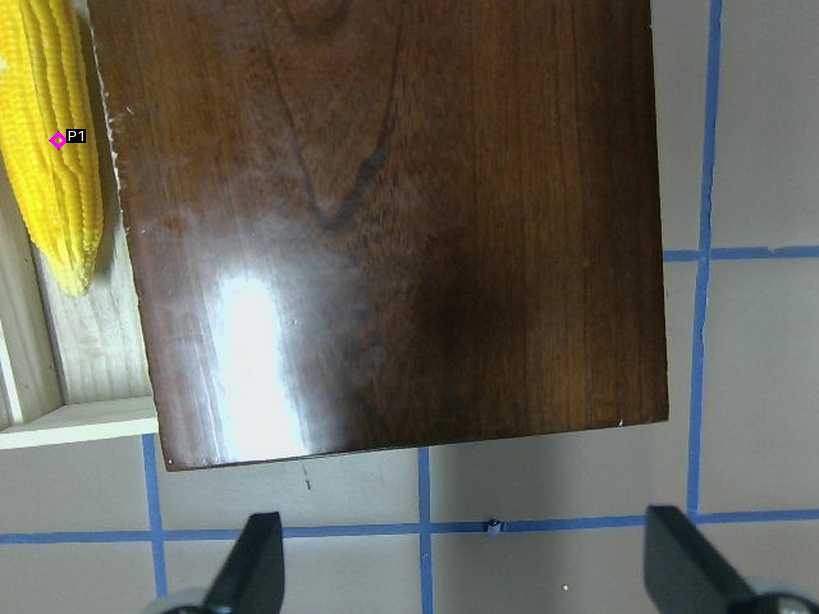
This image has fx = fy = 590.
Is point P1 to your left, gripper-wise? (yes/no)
yes
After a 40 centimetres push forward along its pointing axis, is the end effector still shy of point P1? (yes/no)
no
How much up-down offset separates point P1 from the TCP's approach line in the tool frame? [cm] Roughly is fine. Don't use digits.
thirteen centimetres up
